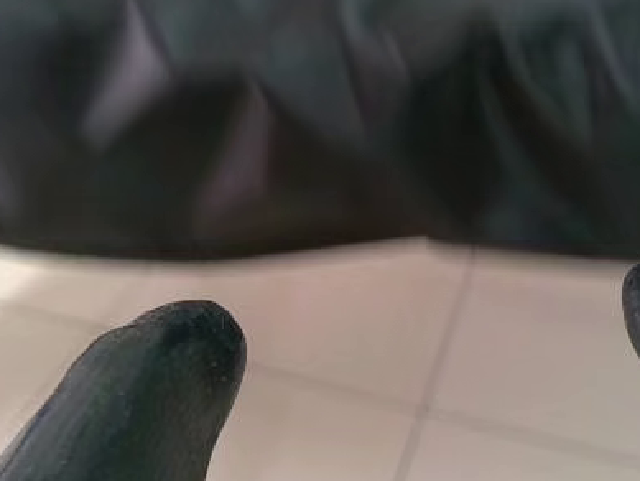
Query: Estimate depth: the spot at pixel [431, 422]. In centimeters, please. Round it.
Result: Around 98 centimeters.
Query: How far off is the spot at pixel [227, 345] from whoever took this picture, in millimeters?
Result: 95 millimeters or so.
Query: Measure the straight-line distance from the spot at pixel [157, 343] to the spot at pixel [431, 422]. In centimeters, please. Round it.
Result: Just about 96 centimeters.
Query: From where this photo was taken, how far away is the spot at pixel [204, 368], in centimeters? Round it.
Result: Around 9 centimeters.
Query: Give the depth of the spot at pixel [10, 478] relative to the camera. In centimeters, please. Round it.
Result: 6 centimeters.
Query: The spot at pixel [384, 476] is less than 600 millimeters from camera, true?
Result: No.
